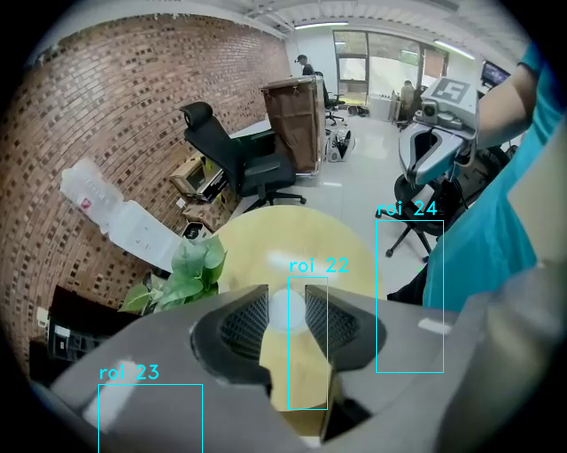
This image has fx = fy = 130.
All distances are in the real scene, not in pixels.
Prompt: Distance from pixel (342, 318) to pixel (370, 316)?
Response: 18 millimeters

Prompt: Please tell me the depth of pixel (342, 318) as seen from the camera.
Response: 66 millimeters

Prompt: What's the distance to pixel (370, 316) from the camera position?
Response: 54 millimeters

